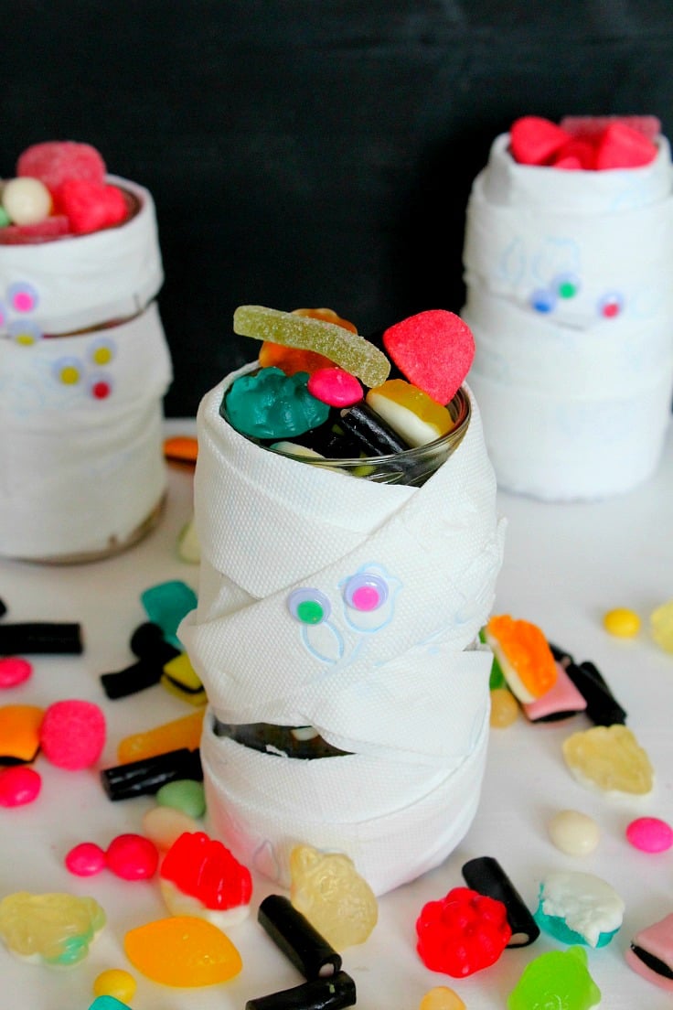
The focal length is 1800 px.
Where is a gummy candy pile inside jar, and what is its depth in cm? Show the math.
Position in the image: (353, 392)
Edge pixels: (234, 378), (468, 404)
Size in the image = √((468 - 234)² + (404 - 378)²) = 235 px
Real size ≈ 5.9 cm
Depth = focal length · real size / size in the image = 1800 · 5.9 / 235 = 45.2 cm
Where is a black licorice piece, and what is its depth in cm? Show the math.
Position in the image: (150, 774)
Edge pixels: (103, 787), (200, 760)
Size in the image = √((200 - 103)² + (787 - 760)²) = 101 px
Real size ≈ 3.0 cm
Depth = focal length · real size / size in the image = 1800 · 3.0 / 101 = 53.5 cm
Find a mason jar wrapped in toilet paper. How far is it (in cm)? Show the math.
Position in the image: (340, 652)
Edge pixels: (243, 370), (377, 891)
Size in the image = √((377 - 243)² + (891 - 370)²) = 538 px
Real size ≈ 13.6 cm
Depth = focal length · real size / size in the image = 1800 · 13.6 / 538 = 45.5 cm
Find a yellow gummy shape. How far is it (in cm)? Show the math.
Position in the image: (315, 339)
Edge pixels: (236, 311), (389, 368)
Size in the image = √((389 - 236)² + (368 - 311)²) = 163 px
Real size ≈ 4.1 cm
Depth = focal length · real size / size in the image = 1800 · 4.1 / 163 = 45.3 cm
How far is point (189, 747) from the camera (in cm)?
54.9
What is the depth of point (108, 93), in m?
0.690
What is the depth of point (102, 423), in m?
0.633
